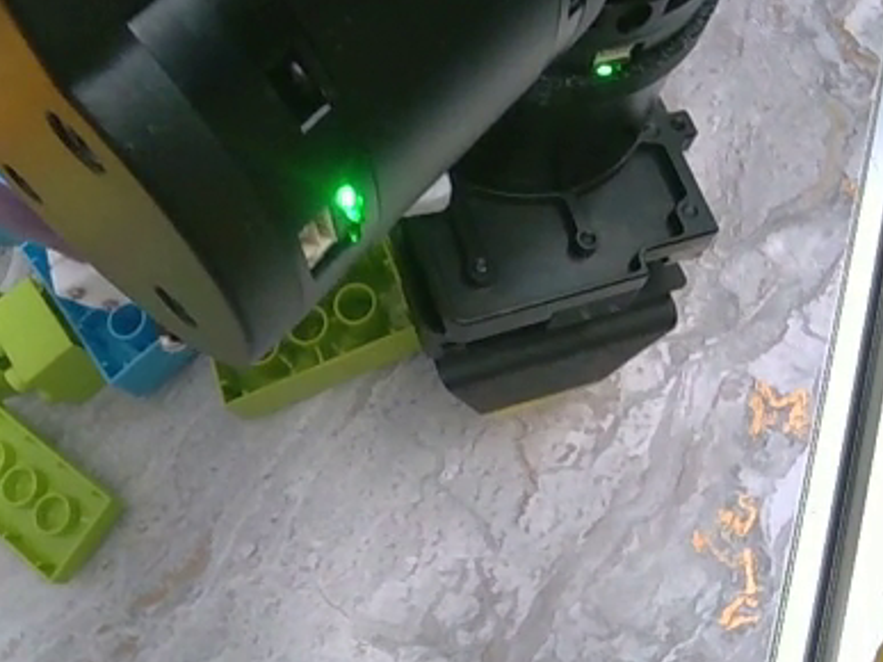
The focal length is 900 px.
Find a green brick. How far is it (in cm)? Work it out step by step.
Location: (51, 364)
Edges: (0, 300), (74, 403)
Span in the image = sqrt((74 - 0)**2 + (403 - 300)**2) = 127 px
Real span ~ 4.1 cm
Depth = focal length * real span / span in the image = 900 * 4.1 / 127 = 29.1 cm
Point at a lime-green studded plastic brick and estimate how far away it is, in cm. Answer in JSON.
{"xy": [14, 482], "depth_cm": 29.1}
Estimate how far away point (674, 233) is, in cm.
18.5
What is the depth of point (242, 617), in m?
0.272
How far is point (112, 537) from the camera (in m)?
0.288
